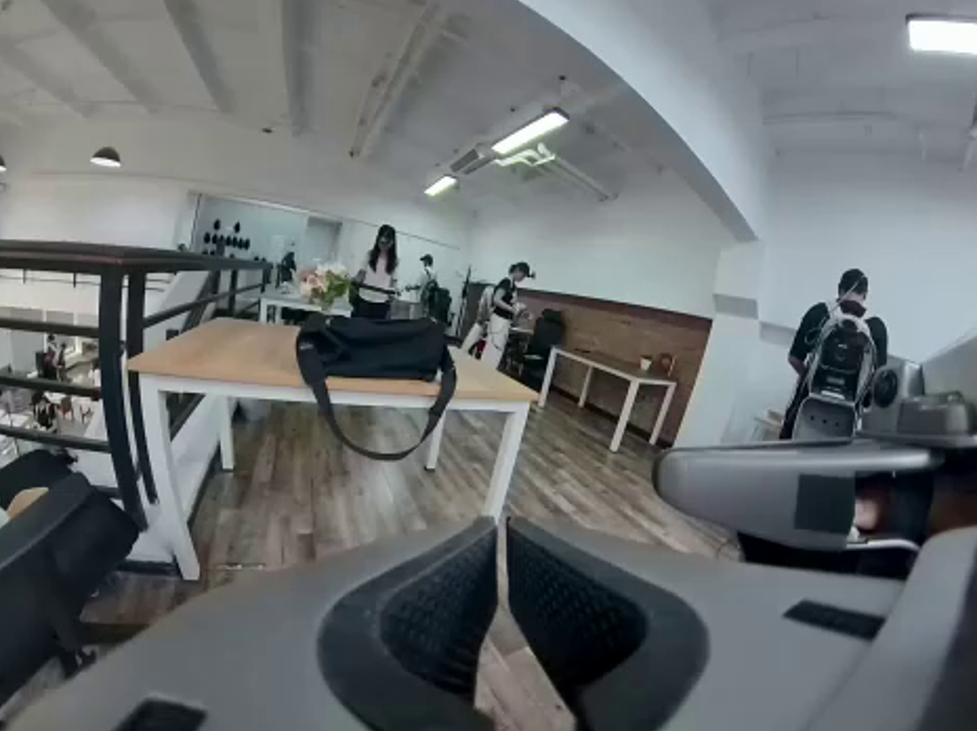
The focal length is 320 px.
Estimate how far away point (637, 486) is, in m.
2.141
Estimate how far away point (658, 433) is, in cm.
306.1
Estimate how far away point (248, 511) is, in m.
1.060
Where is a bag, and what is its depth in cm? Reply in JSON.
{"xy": [333, 345], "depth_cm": 75.9}
